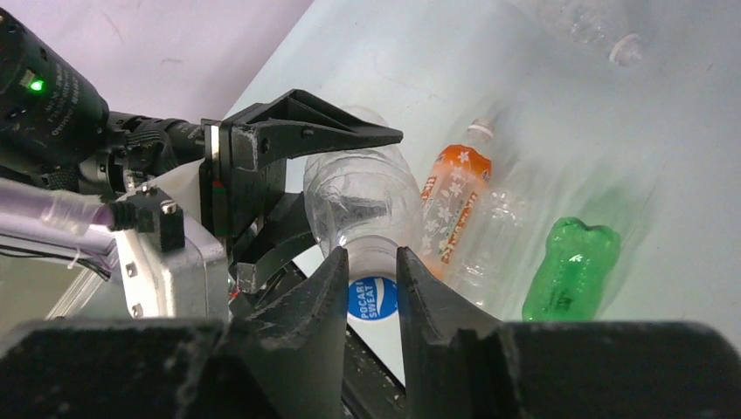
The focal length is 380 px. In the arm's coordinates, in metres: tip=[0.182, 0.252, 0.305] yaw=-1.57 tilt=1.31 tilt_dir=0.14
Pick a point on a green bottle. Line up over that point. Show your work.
Green bottle: at (582, 246)
Going straight down, the gripper lands at: (375, 257)
Gap right in the picture ≈ 0.083 m
Gap up in the picture ≈ 0.056 m
Picture right, in the arm's axes = (cos(yaw), sin(yaw)) = (cos(-1.57), sin(-1.57)) = (0.001, -1.000)
Picture up, in the arm's axes = (-sin(yaw), cos(yaw)) = (1.000, 0.001)
Move = gap right × picture right + gap up × picture up = 0.083 × (0.001, -1.000) + 0.056 × (1.000, 0.001) = (0.056, -0.083) m
Target = tip + move = (0.182, 0.252) + (0.056, -0.083) = (0.238, 0.169) m
Distance to move = √(0.056² + (-0.083)²) = 0.100 m
Lined up already (within 0.02 m)? 0.100 ≥ 0.02, so no
